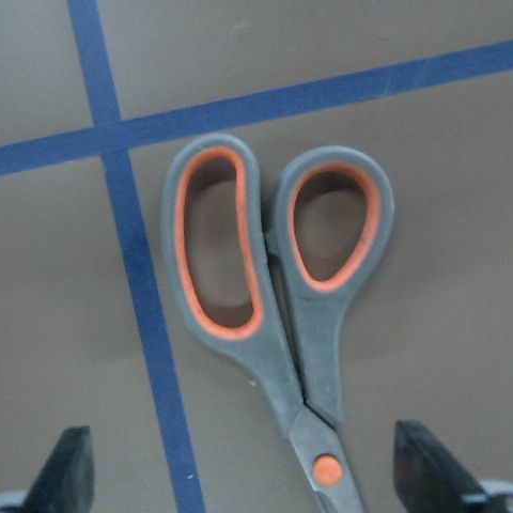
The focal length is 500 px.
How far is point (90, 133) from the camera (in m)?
0.174
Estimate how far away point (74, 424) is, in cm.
17.9
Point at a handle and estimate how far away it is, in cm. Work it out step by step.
Pixel: (257, 344)
Edges: (176, 299), (269, 281)
Apparent span = sqrt((269 - 176)^2 + (299 - 281)^2) = 95 px
Actual span ≈ 3.2 cm
Depth = focal length * actual span / apparent span = 500 * 3.2 / 95 = 16.8 cm
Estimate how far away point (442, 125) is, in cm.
17.3
